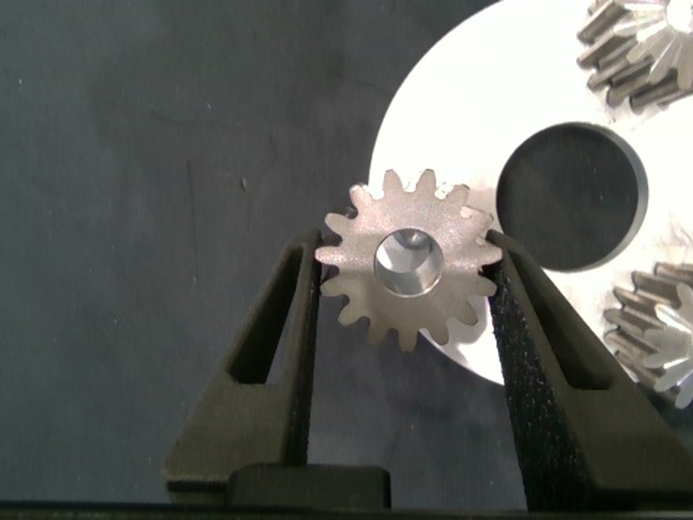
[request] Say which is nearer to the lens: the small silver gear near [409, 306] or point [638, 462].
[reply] point [638, 462]
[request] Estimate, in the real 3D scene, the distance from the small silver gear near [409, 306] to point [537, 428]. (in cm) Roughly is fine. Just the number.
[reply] 4
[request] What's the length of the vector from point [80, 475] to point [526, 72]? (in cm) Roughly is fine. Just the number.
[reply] 23
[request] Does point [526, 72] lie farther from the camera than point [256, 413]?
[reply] Yes.
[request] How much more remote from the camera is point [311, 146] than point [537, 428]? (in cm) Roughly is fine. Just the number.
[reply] 9
